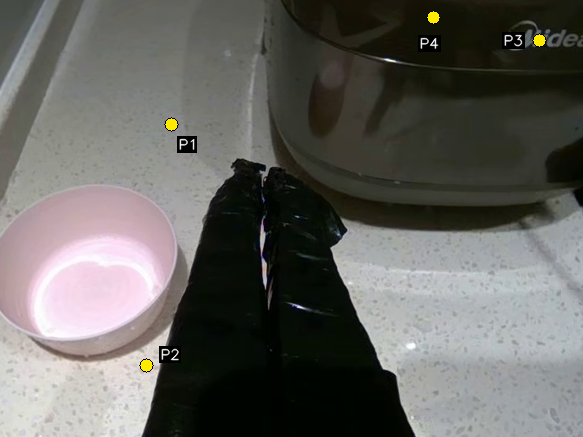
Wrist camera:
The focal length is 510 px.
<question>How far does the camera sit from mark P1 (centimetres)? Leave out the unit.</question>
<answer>44.9</answer>
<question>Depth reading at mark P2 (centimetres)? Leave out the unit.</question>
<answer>31.2</answer>
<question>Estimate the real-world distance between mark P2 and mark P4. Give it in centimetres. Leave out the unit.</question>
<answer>25.3</answer>
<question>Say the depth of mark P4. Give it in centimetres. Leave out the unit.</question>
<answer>26.6</answer>
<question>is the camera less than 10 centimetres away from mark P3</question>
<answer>Nope.</answer>
